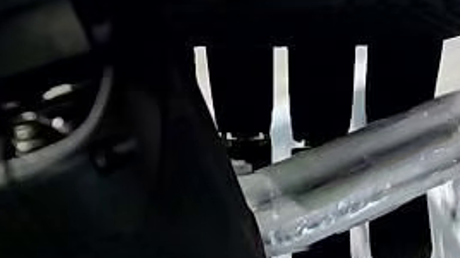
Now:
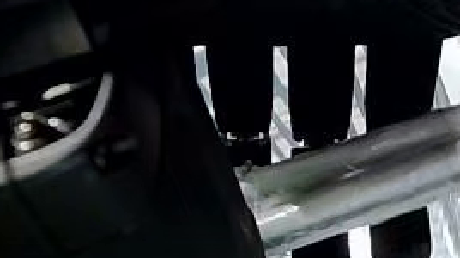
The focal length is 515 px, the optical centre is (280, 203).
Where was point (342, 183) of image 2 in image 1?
moved
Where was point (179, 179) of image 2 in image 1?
on the gripper
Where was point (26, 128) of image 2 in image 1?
on the gripper
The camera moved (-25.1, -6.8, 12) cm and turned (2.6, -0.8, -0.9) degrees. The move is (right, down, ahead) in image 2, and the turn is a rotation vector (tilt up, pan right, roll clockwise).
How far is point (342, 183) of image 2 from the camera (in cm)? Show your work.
Match in image 1: it moved, so can't triangulate
Estimated depth ≈ 9.2 cm
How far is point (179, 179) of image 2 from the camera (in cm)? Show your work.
Match in image 1: it moves with the camera, so can't triangulate
Estimated depth ≈ 6.2 cm
